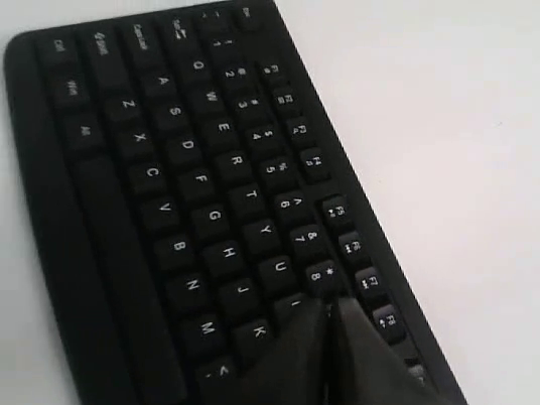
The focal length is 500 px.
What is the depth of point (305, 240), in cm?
22.6
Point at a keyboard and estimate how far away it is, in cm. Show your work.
Position in the image: (197, 201)
Opposite edges: (41, 262), (365, 195)
Span in the image = √((365 − 41)² + (262 − 195)²) = 331 px
Physical span ≈ 14.5 cm
Depth = focal length × physical span / span in the image = 500 × 14.5 / 331 = 21.9 cm
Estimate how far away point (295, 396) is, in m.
0.072
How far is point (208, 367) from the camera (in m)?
0.198
